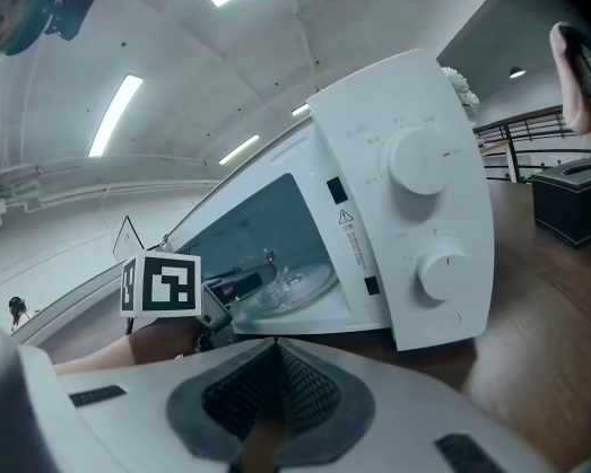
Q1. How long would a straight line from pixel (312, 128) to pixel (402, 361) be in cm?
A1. 25.4 centimeters.

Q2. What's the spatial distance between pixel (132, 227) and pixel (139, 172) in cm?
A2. 259.0 centimeters.

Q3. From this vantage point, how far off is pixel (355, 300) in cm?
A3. 18.9 centimeters.

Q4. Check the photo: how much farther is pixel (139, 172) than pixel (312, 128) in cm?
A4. 267.1 centimeters.

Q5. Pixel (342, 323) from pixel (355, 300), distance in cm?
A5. 4.3 centimeters.

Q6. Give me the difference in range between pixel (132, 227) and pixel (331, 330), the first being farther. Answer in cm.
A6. 114.8 centimeters.

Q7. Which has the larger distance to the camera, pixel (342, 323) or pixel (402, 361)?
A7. Pixel (342, 323).

